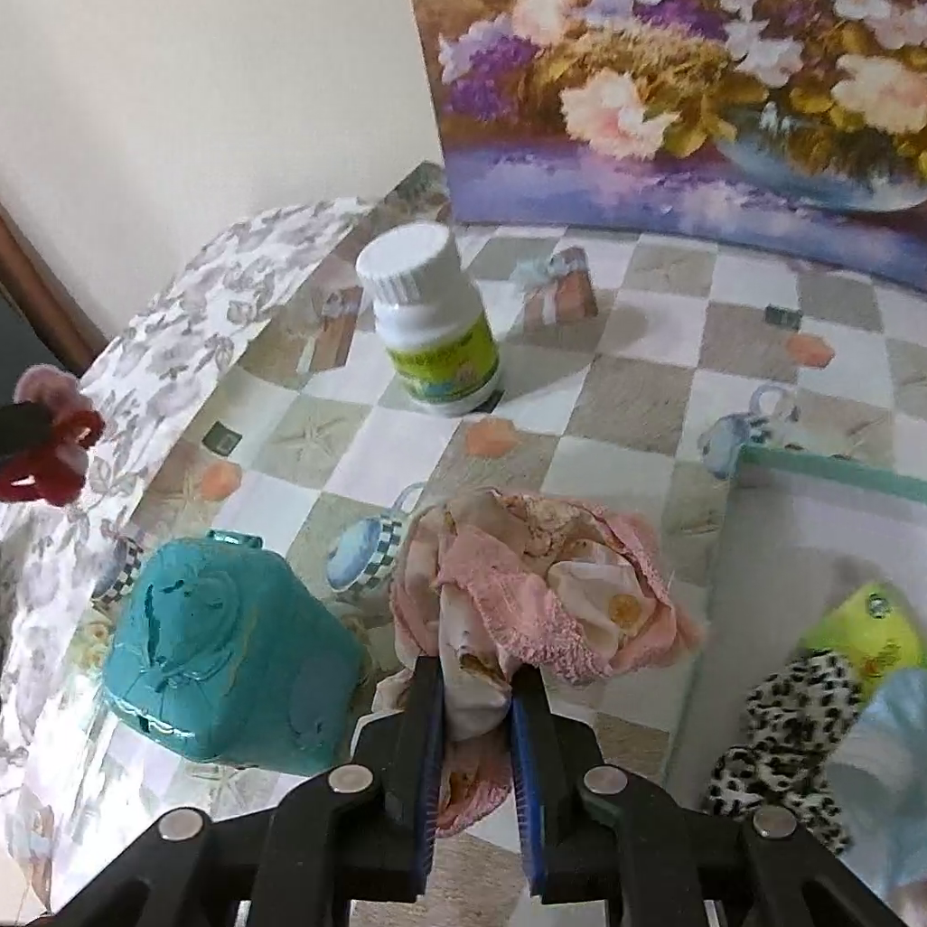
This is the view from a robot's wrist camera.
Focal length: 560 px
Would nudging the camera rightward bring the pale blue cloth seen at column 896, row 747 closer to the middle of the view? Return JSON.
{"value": "yes"}
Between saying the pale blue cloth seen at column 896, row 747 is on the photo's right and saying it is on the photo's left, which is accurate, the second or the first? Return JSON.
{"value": "the first"}
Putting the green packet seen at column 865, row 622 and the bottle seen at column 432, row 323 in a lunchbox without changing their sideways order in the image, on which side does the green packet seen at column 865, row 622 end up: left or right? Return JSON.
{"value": "right"}
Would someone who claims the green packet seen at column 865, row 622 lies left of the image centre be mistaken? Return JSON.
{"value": "yes"}
